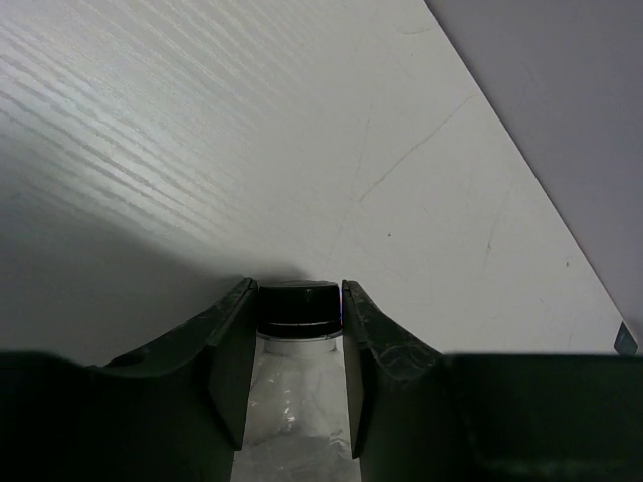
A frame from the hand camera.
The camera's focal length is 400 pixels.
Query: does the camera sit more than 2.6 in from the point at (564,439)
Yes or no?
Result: no
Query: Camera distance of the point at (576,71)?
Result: 18.5 cm
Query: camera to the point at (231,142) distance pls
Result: 14.1 cm
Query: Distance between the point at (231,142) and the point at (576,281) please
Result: 35.0 cm
